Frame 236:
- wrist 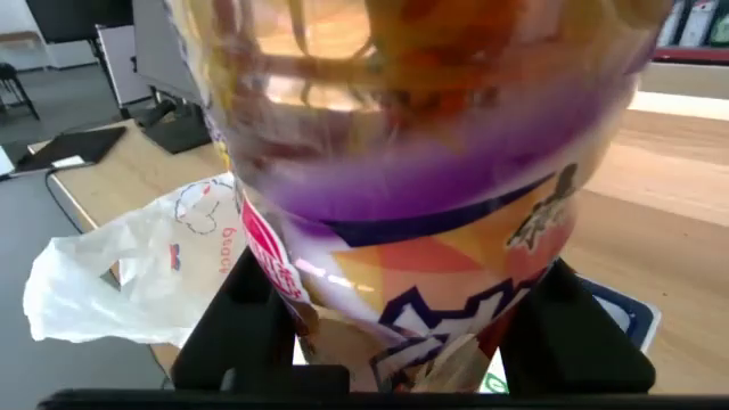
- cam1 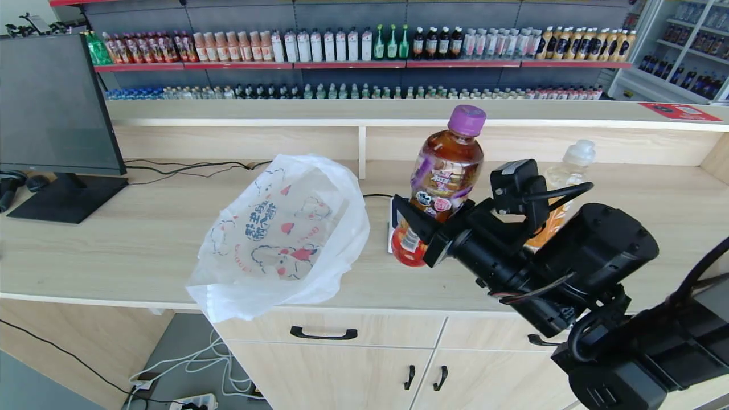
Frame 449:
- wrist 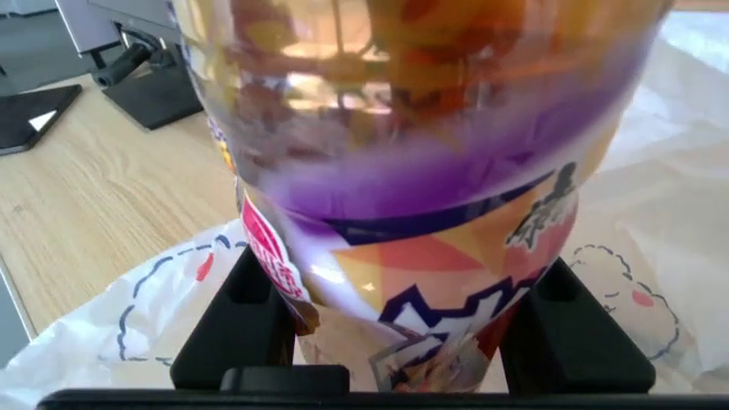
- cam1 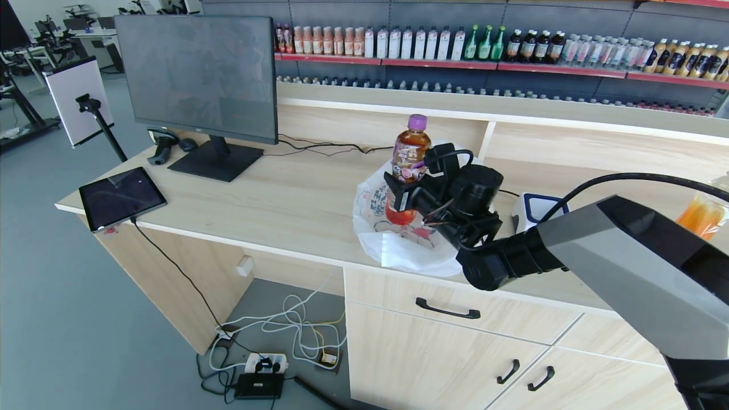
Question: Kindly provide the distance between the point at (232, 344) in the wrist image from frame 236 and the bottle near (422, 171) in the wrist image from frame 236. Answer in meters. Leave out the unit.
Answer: 0.052

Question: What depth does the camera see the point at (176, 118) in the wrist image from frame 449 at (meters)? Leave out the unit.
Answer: 0.461

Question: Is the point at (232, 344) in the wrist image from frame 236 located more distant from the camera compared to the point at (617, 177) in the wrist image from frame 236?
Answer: Nope

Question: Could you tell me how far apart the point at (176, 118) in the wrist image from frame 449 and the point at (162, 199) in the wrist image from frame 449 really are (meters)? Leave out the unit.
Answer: 0.170

